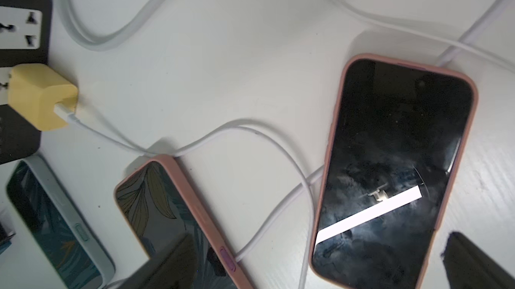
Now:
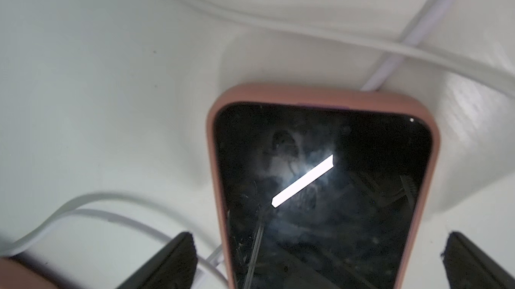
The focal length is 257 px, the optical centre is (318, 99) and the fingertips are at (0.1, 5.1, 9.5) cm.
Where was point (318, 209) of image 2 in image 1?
[394, 137]
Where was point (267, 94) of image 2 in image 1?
[380, 57]
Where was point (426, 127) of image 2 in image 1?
[470, 88]
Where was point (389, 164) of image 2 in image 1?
[445, 109]
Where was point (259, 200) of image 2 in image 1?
[359, 126]
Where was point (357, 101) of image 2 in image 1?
[431, 68]
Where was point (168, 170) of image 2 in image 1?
[300, 109]
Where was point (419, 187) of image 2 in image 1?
[463, 129]
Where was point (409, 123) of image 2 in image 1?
[460, 84]
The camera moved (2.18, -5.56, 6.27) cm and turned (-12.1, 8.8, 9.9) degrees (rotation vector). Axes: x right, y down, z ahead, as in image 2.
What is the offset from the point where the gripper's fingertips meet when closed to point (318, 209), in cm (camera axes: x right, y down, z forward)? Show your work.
Same point in image 1: (394, 137)
Lens distortion: small
With the camera's turn undone = (394, 137) rotated by (12.1, -8.8, -9.9) degrees = (353, 72)
Parallax in y = 72 − 209 = -137 px
Pixels from centre = 72 − 99 = -27 px
Depth = (focal length × move down − pixels from centre × move ahead) / parallax = (257 × (-5.56) − (-27) × 6.27) / (-137) = (-1428.92 − (-169.29)) / (-137) = -1259.63 / (-137) = 9.2 cm
Right of the camera ≈ 0.0 cm
Down from the camera ≈ 3.7 cm
From the fingertips = (right, down, depth) − fingertips = (0.0, 3.7, 9.2) − (0.1, 5.1, 9.5) = (-0.1, -1.4, -0.3) cm
Would closing now pinch that exact spot? maybe
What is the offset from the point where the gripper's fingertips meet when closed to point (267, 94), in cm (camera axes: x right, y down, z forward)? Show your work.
Same point in image 1: (380, 57)
Lens distortion: small
With the camera's turn undone = (380, 57) rotated by (12.1, -8.8, -9.9) degrees = (329, -7)
Parallax in y = -7 − 94 = -101 px
Pixels from centre = -7 − 99 = -106 px
Depth = (focal length × move down − pixels from centre × move ahead) / parallax = (257 × (-5.56) − (-106) × 6.27) / (-101) = (-1428.92 − (-664.62)) / (-101) = -764.3 / (-101) = 7.6 cm
Right of the camera = (x − centre x) × depth / focal length = (267 − 318) × 7.6 / 257 = -1.5 cm
Down from the camera = (y − centre y) × depth / focal length = (94 − 99) × 7.6 / 257 = -0.1 cm
From the fingertips = (right, down, depth) − fingertips = (-1.5, -0.1, 7.6) − (0.1, 5.1, 9.5) = (-1.6, -5.2, -1.9) cm
Would closing now pinch that exact spot? no
